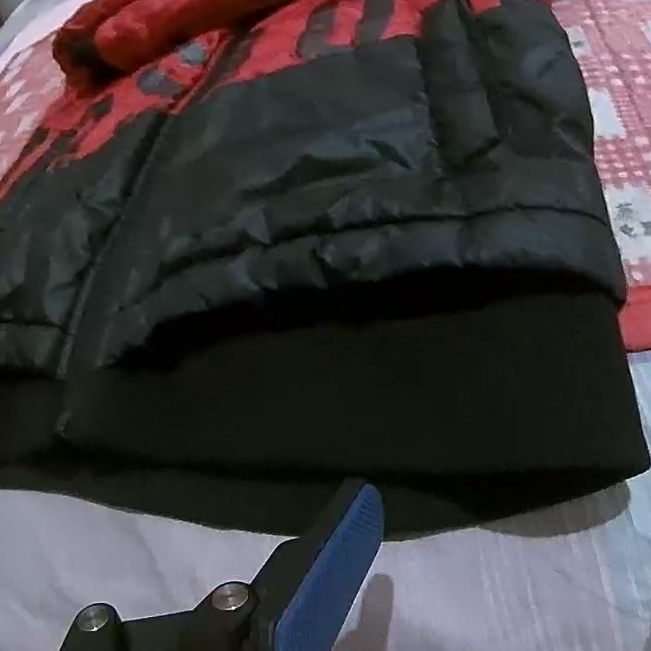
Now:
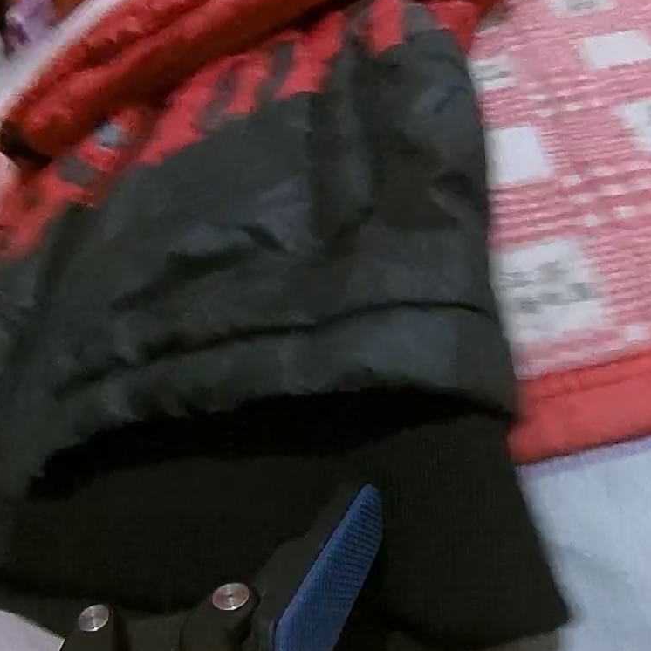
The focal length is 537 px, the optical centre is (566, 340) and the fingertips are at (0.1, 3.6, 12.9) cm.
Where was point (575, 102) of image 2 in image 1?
[643, 77]
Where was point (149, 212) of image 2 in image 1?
[256, 122]
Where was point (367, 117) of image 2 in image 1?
[477, 65]
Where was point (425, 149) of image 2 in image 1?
[540, 98]
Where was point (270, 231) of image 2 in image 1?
[395, 148]
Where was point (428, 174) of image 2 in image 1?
[550, 117]
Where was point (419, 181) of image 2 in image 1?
[541, 122]
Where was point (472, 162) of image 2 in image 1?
[582, 113]
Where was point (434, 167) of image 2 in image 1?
[553, 113]
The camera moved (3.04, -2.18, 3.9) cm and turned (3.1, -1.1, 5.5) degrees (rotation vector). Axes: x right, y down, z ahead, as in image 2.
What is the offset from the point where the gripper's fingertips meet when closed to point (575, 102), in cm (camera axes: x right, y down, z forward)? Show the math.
Same point in image 1: (643, 77)
Lens distortion: too large to triangulate
Depth by eye ≈ 24.0 cm
Right of the camera ≈ 0.4 cm
Down from the camera ≈ -11.4 cm
From the fingertips = (right, down, depth) - fingertips = (0.4, -11.4, 24.0) - (0.1, 3.6, 12.9) = (0.3, -15.0, 11.1) cm
Would closing now pinch that exact spot? no
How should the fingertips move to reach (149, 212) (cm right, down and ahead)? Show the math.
Same point in image 1: (256, 122)
Lens distortion: too large to triangulate
Depth by eye ≈ 17.8 cm
Right of the camera ≈ -18.3 cm
Down from the camera ≈ -5.6 cm
From the fingertips = (right, down, depth) - fingertips = (-18.3, -5.6, 17.8) - (0.1, 3.6, 12.9) = (-18.4, -9.2, 4.9) cm
Would closing now pinch that exact spot? no
